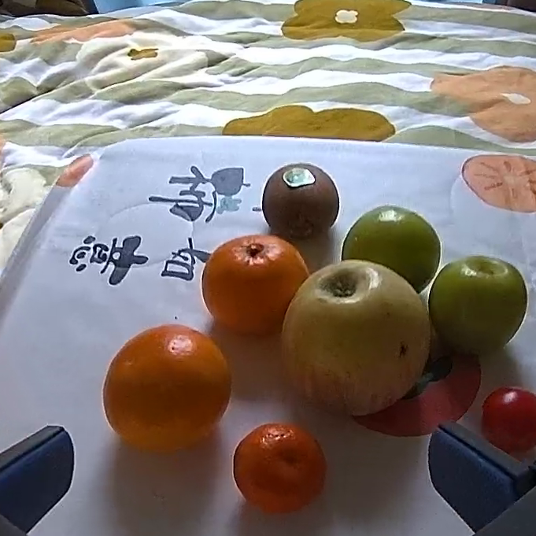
A gripper closing on the kiwi @ (299,194) needs an opening of about 48 mm.
In reality, the big yellowish apple @ (356,334) is 68 mm wide.
From the tomato @ (513,419) to the big yellowish apple @ (356,334) it is 84 mm.
